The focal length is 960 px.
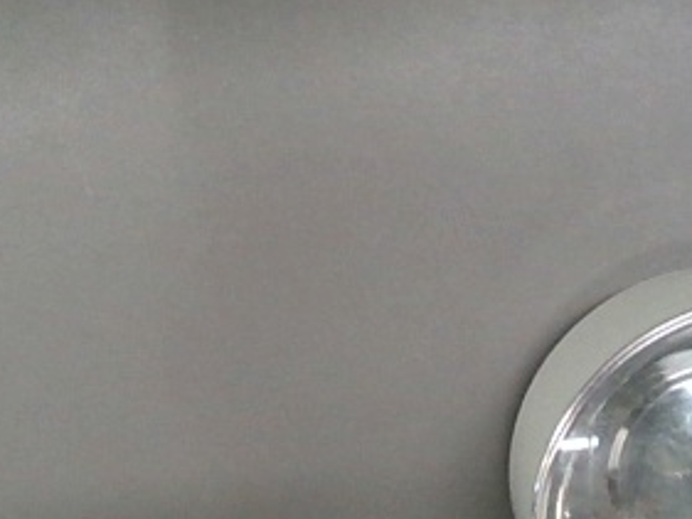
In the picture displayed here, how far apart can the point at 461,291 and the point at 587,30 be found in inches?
6.93

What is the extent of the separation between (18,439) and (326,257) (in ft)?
0.804

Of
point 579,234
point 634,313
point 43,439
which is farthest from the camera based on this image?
point 43,439

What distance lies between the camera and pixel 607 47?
1.933 feet

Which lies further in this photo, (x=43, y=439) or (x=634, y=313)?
(x=43, y=439)

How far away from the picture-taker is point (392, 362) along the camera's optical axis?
2.017 feet

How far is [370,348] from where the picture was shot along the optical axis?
0.615 meters

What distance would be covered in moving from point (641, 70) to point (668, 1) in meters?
0.043

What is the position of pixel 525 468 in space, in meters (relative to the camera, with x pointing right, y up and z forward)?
(0.105, -0.122, 0.544)

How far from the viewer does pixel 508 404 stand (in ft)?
2.000

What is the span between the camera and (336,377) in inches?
24.36

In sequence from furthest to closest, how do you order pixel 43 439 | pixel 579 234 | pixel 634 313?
pixel 43 439
pixel 579 234
pixel 634 313

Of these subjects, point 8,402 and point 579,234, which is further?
point 8,402

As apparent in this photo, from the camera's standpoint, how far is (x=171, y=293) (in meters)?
0.625

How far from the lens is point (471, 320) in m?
0.608

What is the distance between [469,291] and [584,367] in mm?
122

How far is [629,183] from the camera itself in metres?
0.594

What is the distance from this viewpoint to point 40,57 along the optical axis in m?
0.622

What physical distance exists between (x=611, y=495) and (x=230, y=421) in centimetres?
24.9

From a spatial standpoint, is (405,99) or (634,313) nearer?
(634,313)

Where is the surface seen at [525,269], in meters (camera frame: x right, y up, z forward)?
(0.114, -0.007, 0.603)

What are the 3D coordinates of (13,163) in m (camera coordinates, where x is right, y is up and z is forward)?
(-0.215, 0.061, 0.629)

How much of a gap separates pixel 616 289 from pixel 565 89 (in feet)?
0.419
